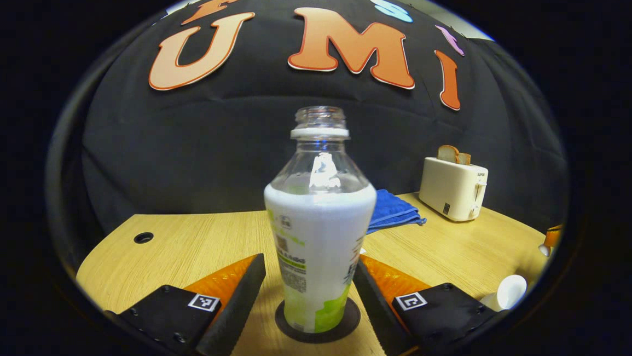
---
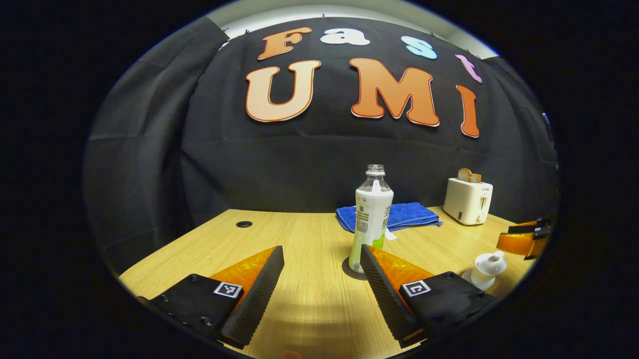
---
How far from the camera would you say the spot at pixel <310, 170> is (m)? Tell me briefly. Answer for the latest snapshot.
Around 0.608 metres.
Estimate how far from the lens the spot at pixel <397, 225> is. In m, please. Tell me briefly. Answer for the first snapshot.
About 0.382 metres.
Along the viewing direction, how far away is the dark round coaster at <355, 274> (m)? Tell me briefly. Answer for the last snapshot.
Approximately 0.245 metres.
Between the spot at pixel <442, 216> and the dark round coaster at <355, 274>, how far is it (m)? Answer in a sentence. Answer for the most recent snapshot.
I get 0.532 metres.
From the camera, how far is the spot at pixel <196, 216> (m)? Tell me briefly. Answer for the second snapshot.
Estimated at 0.658 metres.
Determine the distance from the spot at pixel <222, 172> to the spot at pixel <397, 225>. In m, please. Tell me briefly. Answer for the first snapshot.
Straight line: 0.472 metres.
